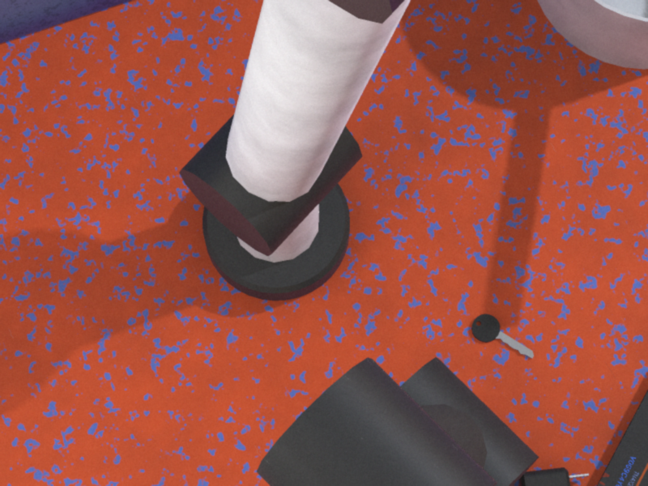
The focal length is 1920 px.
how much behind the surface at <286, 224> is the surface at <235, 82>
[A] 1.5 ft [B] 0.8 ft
B
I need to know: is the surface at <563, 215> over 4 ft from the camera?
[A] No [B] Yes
B
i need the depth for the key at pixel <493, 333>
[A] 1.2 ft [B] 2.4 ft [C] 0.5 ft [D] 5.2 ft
D
